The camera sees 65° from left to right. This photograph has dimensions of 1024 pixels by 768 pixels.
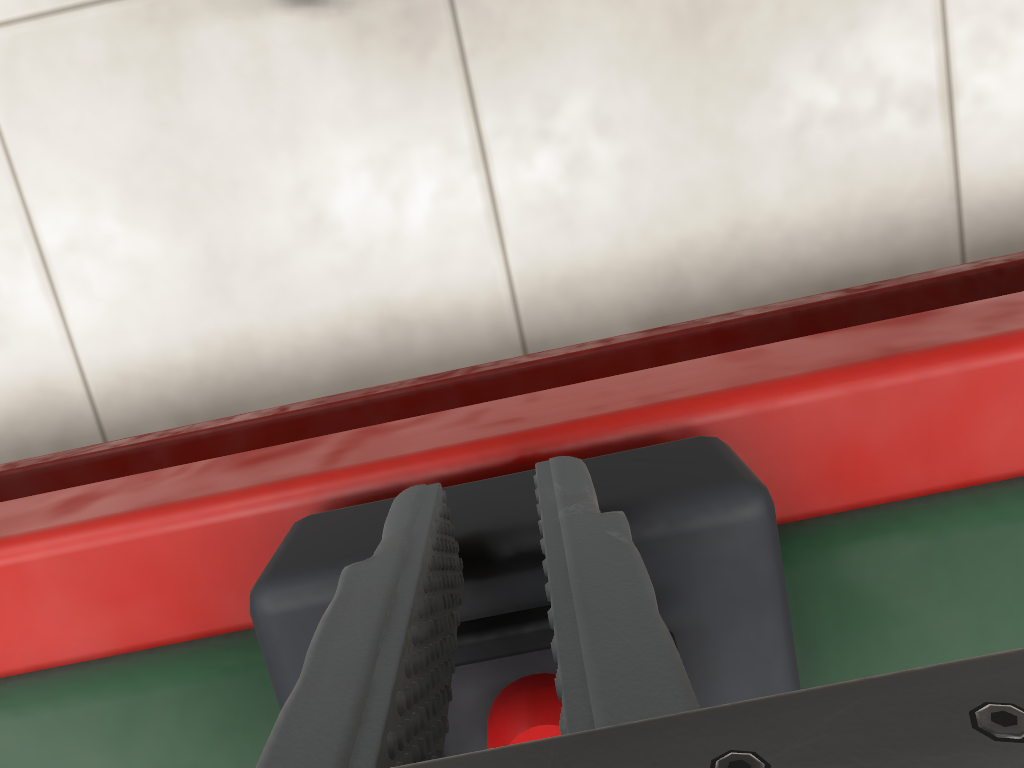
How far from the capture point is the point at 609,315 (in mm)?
1080

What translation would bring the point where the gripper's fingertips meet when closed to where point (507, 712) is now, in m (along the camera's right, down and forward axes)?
(0.002, 0.045, 0.001)

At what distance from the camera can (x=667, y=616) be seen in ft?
0.620

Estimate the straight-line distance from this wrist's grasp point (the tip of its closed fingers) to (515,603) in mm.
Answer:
22

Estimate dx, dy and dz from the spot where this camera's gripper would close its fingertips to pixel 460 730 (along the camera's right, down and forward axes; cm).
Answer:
(-1.0, 5.4, 1.3)

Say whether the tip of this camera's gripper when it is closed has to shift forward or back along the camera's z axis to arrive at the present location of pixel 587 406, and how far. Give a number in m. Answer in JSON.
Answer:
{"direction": "forward", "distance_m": 0.075}

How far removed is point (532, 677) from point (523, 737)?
1.5cm

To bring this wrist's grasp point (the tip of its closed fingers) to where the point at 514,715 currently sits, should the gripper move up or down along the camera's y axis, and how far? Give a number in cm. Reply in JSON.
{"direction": "down", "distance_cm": 4.5}

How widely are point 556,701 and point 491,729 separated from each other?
0.056 ft

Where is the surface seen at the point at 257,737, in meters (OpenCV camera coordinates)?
(-0.081, 0.112, 0.253)

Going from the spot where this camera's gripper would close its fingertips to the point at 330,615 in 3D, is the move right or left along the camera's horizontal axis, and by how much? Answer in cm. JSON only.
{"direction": "left", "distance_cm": 2.6}

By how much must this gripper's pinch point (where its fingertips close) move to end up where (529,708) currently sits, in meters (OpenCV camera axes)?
(0.007, 0.043, 0.000)

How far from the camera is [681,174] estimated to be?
1.039m

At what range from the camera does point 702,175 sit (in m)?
1.039

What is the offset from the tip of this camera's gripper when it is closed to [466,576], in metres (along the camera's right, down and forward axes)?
(-0.008, 0.014, 0.003)

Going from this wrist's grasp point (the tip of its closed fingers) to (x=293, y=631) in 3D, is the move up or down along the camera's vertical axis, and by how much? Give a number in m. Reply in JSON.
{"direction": "down", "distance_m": 0.028}

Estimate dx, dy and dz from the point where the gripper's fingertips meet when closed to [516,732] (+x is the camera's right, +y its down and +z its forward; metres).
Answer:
(0.004, 0.048, -0.002)

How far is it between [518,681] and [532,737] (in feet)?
0.047

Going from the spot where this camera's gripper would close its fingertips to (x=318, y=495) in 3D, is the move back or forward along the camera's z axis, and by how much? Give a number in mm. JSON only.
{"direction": "forward", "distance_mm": 63}

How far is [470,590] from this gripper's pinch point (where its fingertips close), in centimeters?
1.9
